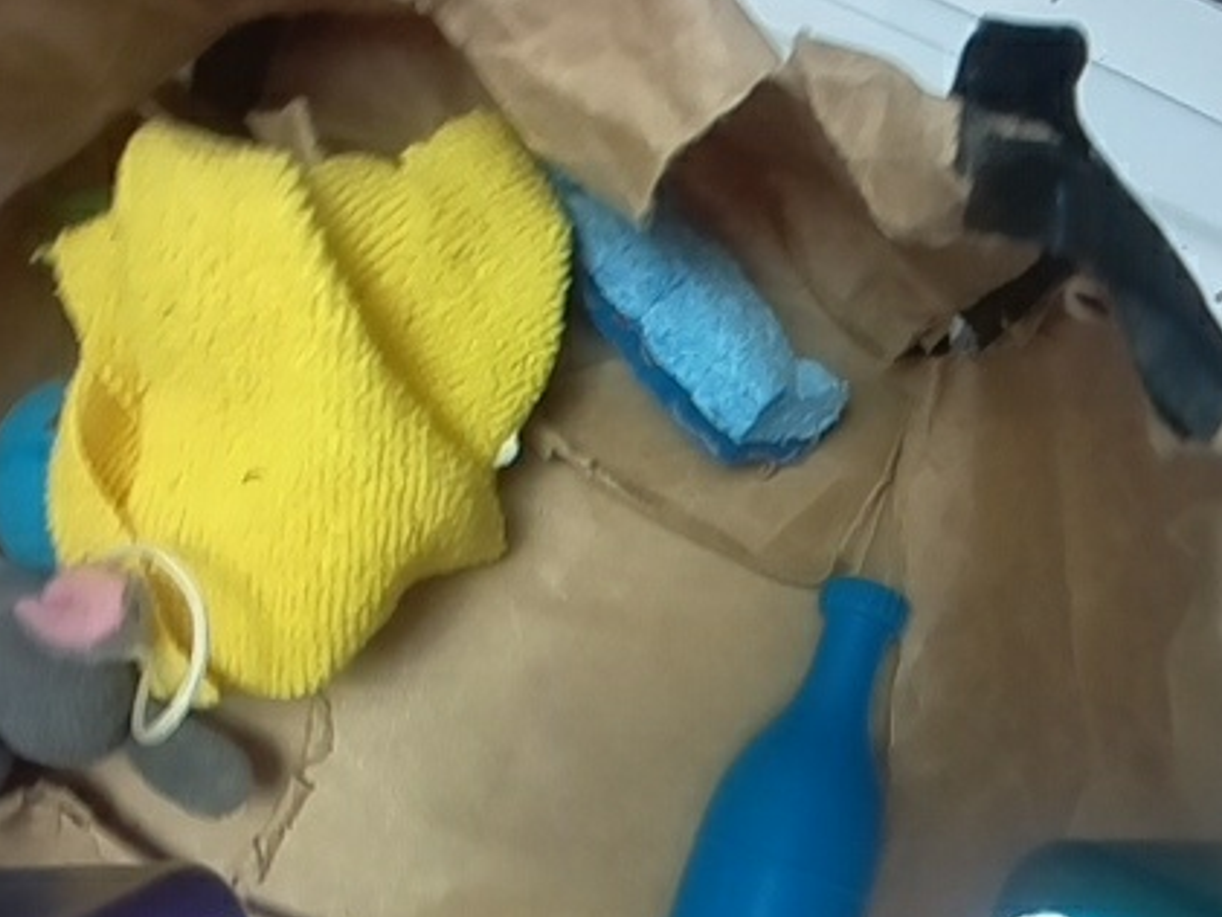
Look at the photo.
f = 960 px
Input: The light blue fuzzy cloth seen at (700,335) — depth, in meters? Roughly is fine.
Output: 0.17
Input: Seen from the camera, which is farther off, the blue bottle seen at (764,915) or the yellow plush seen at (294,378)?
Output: blue bottle
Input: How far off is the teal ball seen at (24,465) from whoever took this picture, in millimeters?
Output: 155
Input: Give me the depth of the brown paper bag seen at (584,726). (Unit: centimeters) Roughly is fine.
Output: 19
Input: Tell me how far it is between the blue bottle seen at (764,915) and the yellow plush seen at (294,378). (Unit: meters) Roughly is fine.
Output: 0.12
